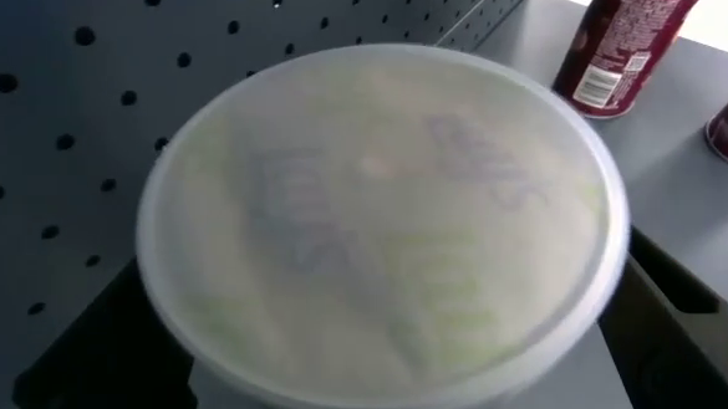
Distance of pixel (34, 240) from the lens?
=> 147 mm.
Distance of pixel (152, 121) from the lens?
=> 162 mm.
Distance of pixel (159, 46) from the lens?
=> 150 mm.
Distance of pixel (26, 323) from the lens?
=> 160 mm.
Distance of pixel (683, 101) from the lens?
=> 346 mm.
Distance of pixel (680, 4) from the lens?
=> 254 mm.
